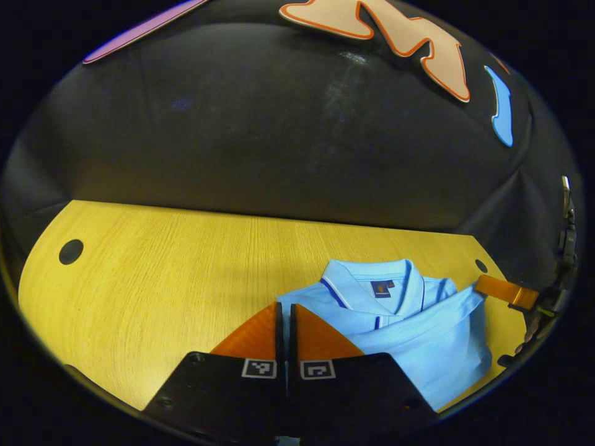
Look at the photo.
<question>Give an estimate of the distance between the spot at pixel <420, 278> and the spot at pixel <414, 118>.
[A] 10.0 inches
[B] 14.5 inches</question>
<answer>[A] 10.0 inches</answer>
<question>The spot at pixel <317, 233> or the spot at pixel <367, 282>, which one's closer?
[A] the spot at pixel <367, 282>
[B] the spot at pixel <317, 233></question>
<answer>[A] the spot at pixel <367, 282></answer>
<question>Compare the depth of the spot at pixel <257, 136> and the spot at pixel <420, 278>. Which is farther?
[A] the spot at pixel <420, 278>
[B] the spot at pixel <257, 136></question>
<answer>[A] the spot at pixel <420, 278></answer>
<question>Is the spot at pixel <414, 118> more than 20 inches from where the picture was taken?
[A] No
[B] Yes</question>
<answer>[A] No</answer>
<question>Let me know the depth of the spot at pixel <219, 210>.
[A] 22.3 inches
[B] 10.4 inches</question>
<answer>[B] 10.4 inches</answer>
<question>Please report the distance between the lens and the spot at pixel <227, 258>.
[A] 4.1 inches
[B] 8.4 inches</question>
<answer>[B] 8.4 inches</answer>
<question>Distance, the spot at pixel <367, 282> to the spot at pixel <317, 233>?
[A] 4.3 inches
[B] 6.4 inches</question>
<answer>[A] 4.3 inches</answer>
<question>What is the direct line distance between the spot at pixel <257, 136> and the spot at pixel <219, 210>?
[A] 8.2 inches
[B] 5.1 inches
[C] 13.1 inches
[D] 3.2 inches</question>
<answer>[B] 5.1 inches</answer>
